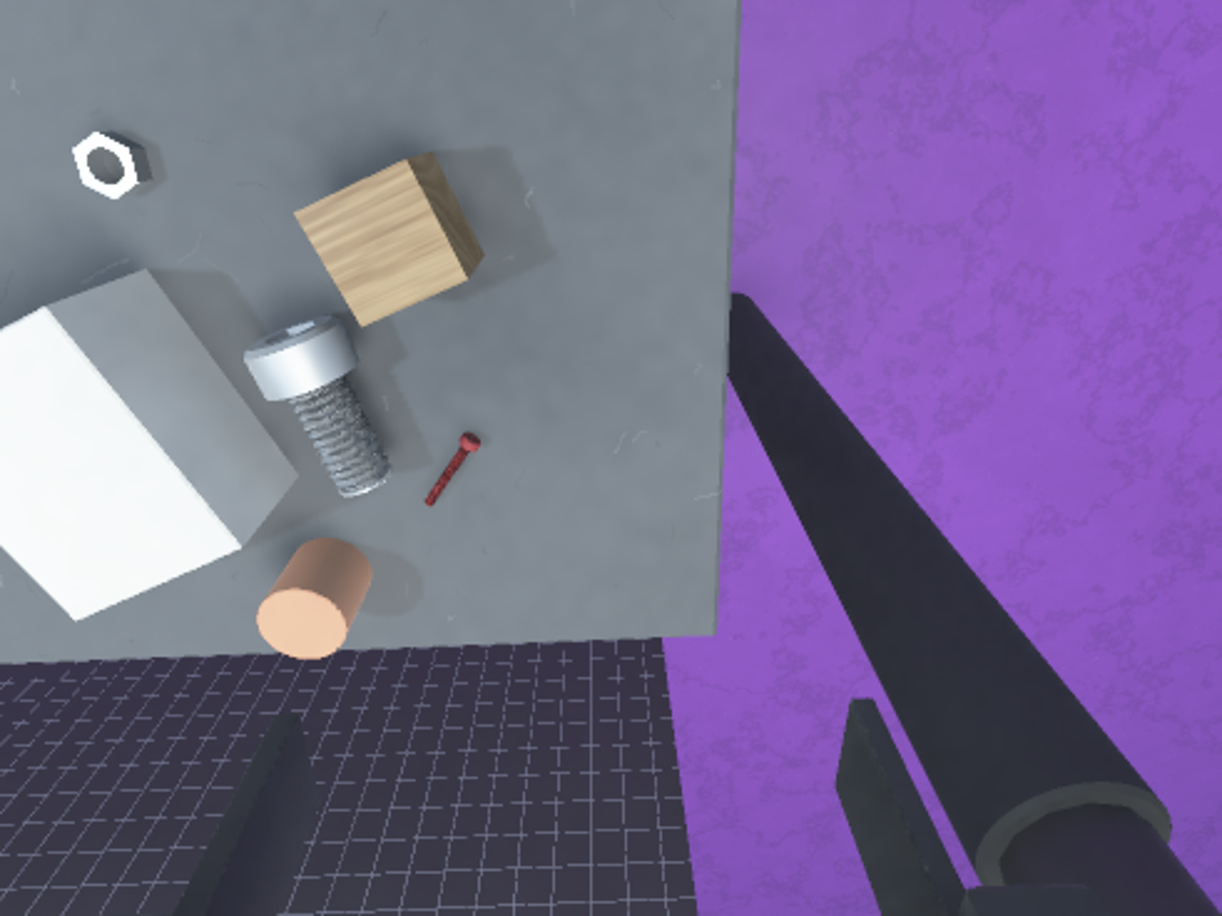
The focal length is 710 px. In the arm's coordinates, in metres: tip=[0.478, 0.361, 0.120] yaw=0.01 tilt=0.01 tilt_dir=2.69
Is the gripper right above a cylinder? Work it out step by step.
Cylinder: at (314, 598)
Where the gripper would land: (585, 391)
Error right in the picture: about -0.095 m
Error up in the picture: about -0.062 m
Picture right, in the arm's axes = (cos(yaw), sin(yaw)) = (cos(0.01), sin(0.01)) = (1.000, 0.010)
Picture up, in the arm's axes = (-sin(yaw), cos(yaw)) = (-0.010, 1.000)
Move = error right * picture right + error up * picture up = -0.095 * (1.000, 0.010) + (-0.062) * (-0.010, 1.000) = (-0.094, -0.063) m
New position = tip + move = (0.478, 0.361) + (-0.094, -0.063) = (0.384, 0.298) m
Distance to move = sqrt((-0.094)^2 + (-0.063)^2) = 0.113 m
Lined up (within 0.02 m)? 0.113 >= 0.02, so no
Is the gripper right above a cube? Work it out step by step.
Cube: at (394, 237)
Where the gripper would land: (585, 391)
Error right in the picture: about -0.050 m
Error up in the picture: about 0.060 m
Picture right, in the arm's axes = (cos(yaw), sin(yaw)) = (cos(0.01), sin(0.01)) = (1.000, 0.010)
Picture up, in the arm's axes = (-sin(yaw), cos(yaw)) = (-0.010, 1.000)
Move = error right * picture right + error up * picture up = -0.050 * (1.000, 0.010) + 0.060 * (-0.010, 1.000) = (-0.051, 0.059) m
New position = tip + move = (0.478, 0.361) + (-0.051, 0.059) = (0.427, 0.420) m
Distance to move = sqrt((-0.051)^2 + 0.059^2) = 0.078 m
Lined up (within 0.02 m)? 0.078 >= 0.02, so no
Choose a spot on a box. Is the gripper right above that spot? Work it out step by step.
Box: at (98, 444)
Where the gripper would land: (585, 391)
Error right in the picture: about -0.138 m
Error up in the picture: about 0.006 m, after correcting for the viewing angle (in raw pixels, the point is below the landing spot)
Picture right, in the arm's axes = (cos(yaw), sin(yaw)) = (cos(0.01), sin(0.01)) = (1.000, 0.010)
Picture up, in the arm's axes = (-sin(yaw), cos(yaw)) = (-0.010, 1.000)
Move = error right * picture right + error up * picture up = -0.138 * (1.000, 0.010) + 0.006 * (-0.010, 1.000) = (-0.138, 0.005) m
New position = tip + move = (0.478, 0.361) + (-0.138, 0.005) = (0.340, 0.366) m
Distance to move = sqrt((-0.138)^2 + 0.005^2) = 0.138 m
Lined up (within 0.02 m)? 0.138 >= 0.02, so no
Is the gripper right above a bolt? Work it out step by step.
Bolt: at (454, 466)
Where the gripper would land: (585, 391)
Error right in the picture: about -0.048 m
Error up in the picture: about -0.026 m
Picture right, in the arm's axes = (cos(yaw), sin(yaw)) = (cos(0.01), sin(0.01)) = (1.000, 0.010)
Picture up, in the arm's axes = (-sin(yaw), cos(yaw)) = (-0.010, 1.000)
Move = error right * picture right + error up * picture up = -0.048 * (1.000, 0.010) + (-0.026) * (-0.010, 1.000) = (-0.048, -0.026) m
New position = tip + move = (0.478, 0.361) + (-0.048, -0.026) = (0.430, 0.335) m
Distance to move = sqrt((-0.048)^2 + (-0.026)^2) = 0.055 m
Lined up (within 0.02 m)? 0.055 >= 0.02, so no
